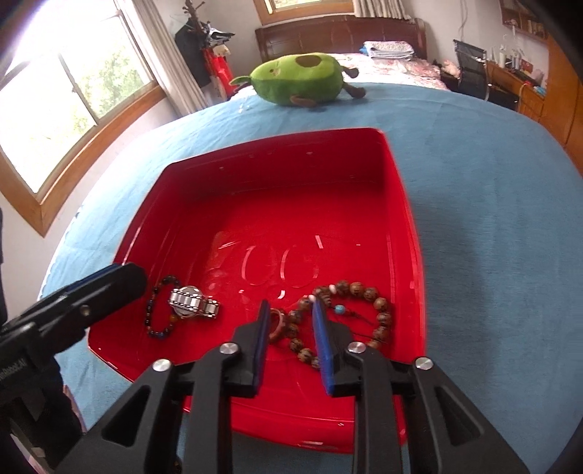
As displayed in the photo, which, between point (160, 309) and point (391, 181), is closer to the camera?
point (391, 181)

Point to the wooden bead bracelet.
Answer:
(364, 292)

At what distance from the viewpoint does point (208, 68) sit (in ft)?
5.016

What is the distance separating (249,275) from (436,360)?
6.82 inches

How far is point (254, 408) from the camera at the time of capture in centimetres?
13.6

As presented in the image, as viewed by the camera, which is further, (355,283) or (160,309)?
(160,309)

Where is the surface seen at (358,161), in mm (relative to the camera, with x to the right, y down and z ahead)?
(64, -84, 197)

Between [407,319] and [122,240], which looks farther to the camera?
[122,240]

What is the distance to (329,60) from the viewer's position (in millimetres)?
306

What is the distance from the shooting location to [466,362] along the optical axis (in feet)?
0.373

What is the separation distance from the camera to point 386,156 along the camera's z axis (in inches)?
6.43

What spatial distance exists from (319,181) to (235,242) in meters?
0.107

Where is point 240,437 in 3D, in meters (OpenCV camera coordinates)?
(-0.039, 0.146, 0.125)

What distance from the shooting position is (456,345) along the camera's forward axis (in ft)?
0.406

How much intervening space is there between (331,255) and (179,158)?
1.201 ft

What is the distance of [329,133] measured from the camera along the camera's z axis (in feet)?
0.600

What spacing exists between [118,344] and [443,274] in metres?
0.309

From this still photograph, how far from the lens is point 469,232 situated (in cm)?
16.5

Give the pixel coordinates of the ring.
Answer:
(281, 326)
